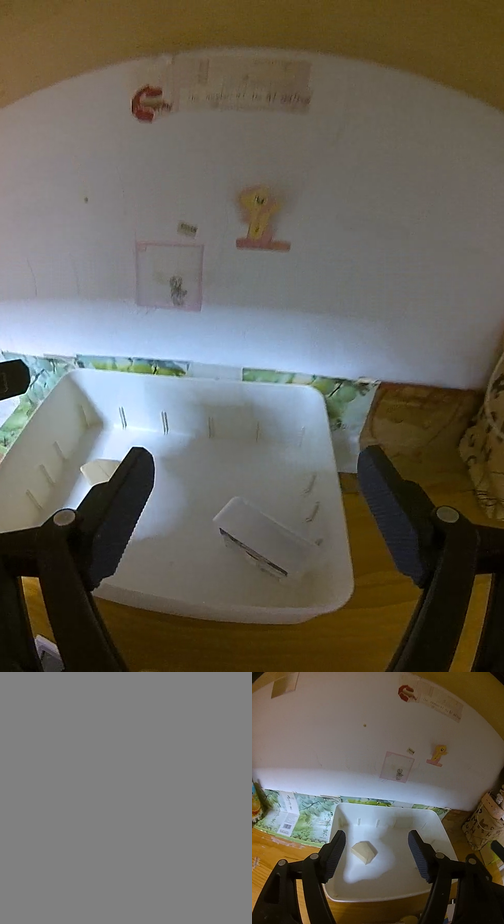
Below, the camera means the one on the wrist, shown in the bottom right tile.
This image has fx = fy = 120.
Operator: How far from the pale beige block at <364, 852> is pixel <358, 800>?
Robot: 14.0 centimeters
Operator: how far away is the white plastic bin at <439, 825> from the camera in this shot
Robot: The depth is 32.7 centimeters.
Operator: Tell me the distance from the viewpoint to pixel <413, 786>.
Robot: Roughly 31.2 centimeters from the viewpoint.
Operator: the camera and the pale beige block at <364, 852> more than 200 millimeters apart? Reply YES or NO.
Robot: YES
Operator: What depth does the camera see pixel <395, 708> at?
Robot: The depth is 19.1 centimeters.
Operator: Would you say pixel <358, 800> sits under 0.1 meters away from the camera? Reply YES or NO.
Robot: NO
